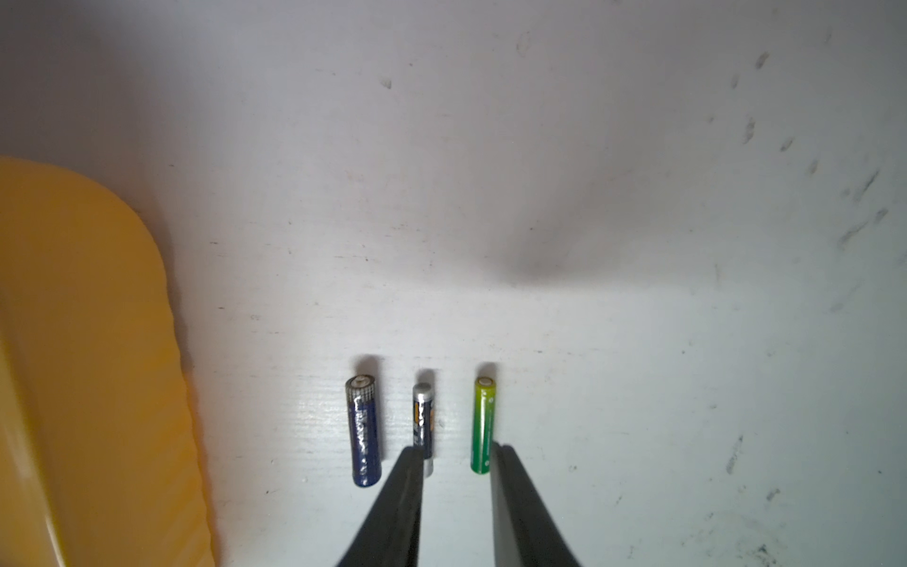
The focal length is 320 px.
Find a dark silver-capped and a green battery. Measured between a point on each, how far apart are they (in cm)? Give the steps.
Dark silver-capped: pixel (424, 417), depth ≈ 14.4 cm
Green battery: pixel (483, 422), depth ≈ 14.5 cm
Offset across the image ≈ 2.7 cm
Depth offset = 14.5 - 14.4 = 0.1 cm
Distance = sqrt(offset across the image^2 + depth offset^2) = sqrt(2.7^2 + 0.1^2) = 2.7 cm
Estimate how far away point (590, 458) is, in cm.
16.0
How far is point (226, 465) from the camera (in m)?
0.156
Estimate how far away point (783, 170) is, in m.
0.135
